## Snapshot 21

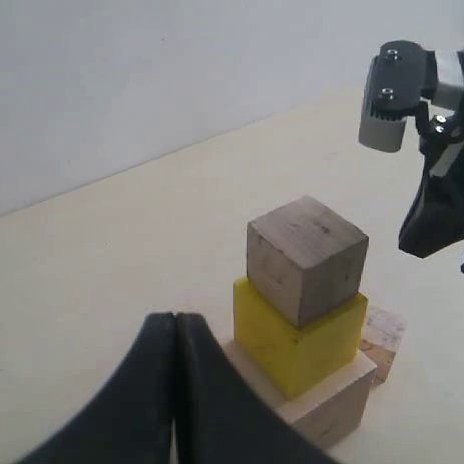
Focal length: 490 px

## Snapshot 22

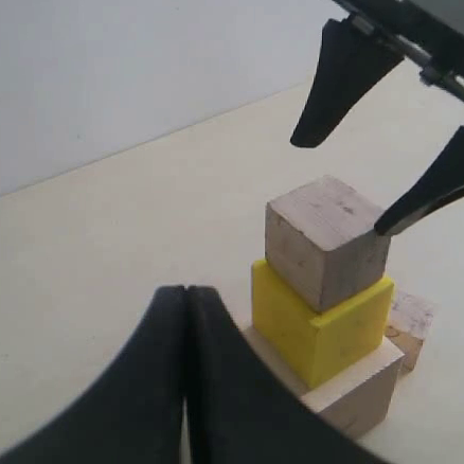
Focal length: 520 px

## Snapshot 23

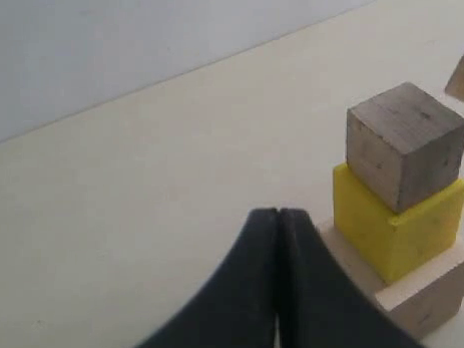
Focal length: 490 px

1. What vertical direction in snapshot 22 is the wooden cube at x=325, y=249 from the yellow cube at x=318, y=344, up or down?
up
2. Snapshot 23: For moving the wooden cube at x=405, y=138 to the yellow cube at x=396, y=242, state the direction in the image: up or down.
down
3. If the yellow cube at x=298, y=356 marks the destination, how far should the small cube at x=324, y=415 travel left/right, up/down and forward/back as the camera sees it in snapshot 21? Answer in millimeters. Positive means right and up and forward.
(-26, 50, -36)
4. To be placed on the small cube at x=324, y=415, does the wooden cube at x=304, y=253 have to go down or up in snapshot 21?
down
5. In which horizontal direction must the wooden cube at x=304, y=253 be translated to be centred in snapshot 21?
left
